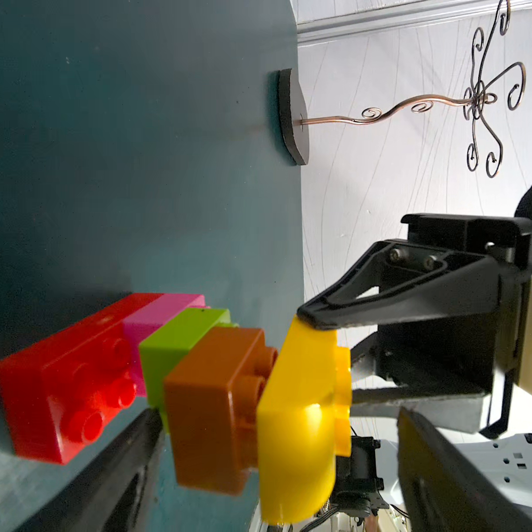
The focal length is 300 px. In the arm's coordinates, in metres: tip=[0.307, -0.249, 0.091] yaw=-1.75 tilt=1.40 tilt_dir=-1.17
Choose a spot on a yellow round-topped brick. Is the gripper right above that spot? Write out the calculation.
Yellow round-topped brick: at (299, 415)
Where the gripper would land: (126, 412)
Offset right in the image ≈ -0.027 m (as if seen from straight overhead; perspective puts the point's pixel right of the landing spot)
Offset up in the image ≈ 0.014 m
Image right, in the arm's axes = (cos(yaw), sin(yaw)) = (cos(-1.75), sin(-1.75)) = (-0.178, -0.984)
Image up, in the arm's axes = (-sin(yaw), cos(yaw)) = (0.984, -0.178)
Move = offset right × image right + offset up × image up = -0.027 × (-0.178, -0.984) + 0.014 × (0.984, -0.178) = (0.019, 0.024) m
New position = tip + move = (0.307, -0.249) + (0.019, 0.024) = (0.326, -0.225) m
Length of the move = √(0.019² + 0.024²) = 0.031 m
Lined up (within 0.02 m)? 0.031 ≥ 0.02, so no
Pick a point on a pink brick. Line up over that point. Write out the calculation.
Pink brick: at (160, 312)
Where the gripper would land: (126, 412)
Offset right in the image ≈ 0.007 m
Offset up in the image ≈ 0.033 m
Image right, in the arm's axes = (cos(yaw), sin(yaw)) = (cos(-1.75), sin(-1.75)) = (-0.178, -0.984)
Image up, in the arm's axes = (-sin(yaw), cos(yaw)) = (0.984, -0.178)
Move = offset right × image right + offset up × image up = 0.007 × (-0.178, -0.984) + 0.033 × (0.984, -0.178) = (0.031, -0.013) m
New position = tip + move = (0.307, -0.249) + (0.031, -0.013) = (0.338, -0.262) m
Length of the move = √(0.031² + (-0.013)²) = 0.034 m
Lined up before moving (within 0.02 m)? 0.034 ≥ 0.02, so no
